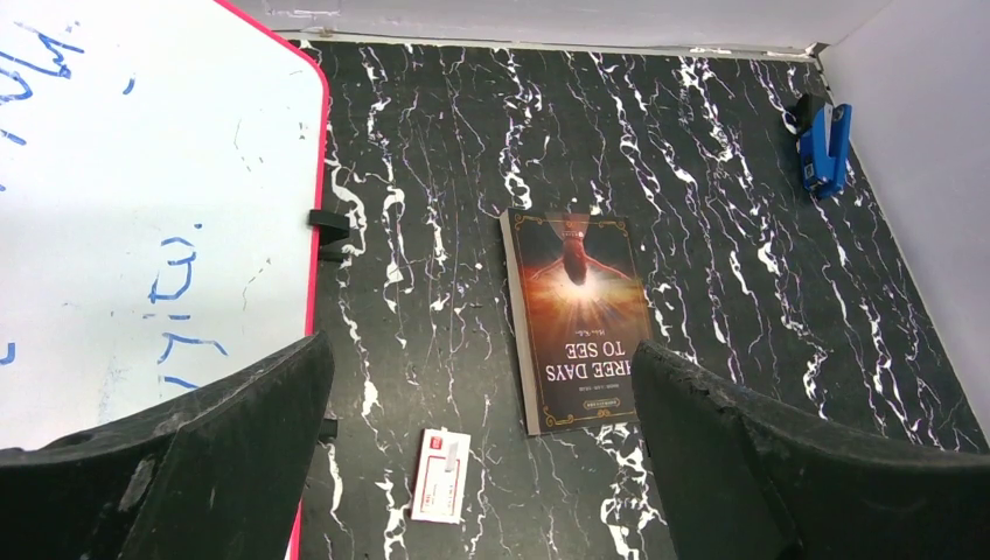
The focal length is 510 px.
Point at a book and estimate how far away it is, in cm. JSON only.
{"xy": [576, 288], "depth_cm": 48.9}
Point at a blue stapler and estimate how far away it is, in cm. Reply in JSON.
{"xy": [823, 119], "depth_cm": 66.4}
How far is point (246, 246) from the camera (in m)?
0.343
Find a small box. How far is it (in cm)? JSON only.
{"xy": [445, 449], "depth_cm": 40.7}
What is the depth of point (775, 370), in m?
0.547
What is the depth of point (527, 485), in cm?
42.9
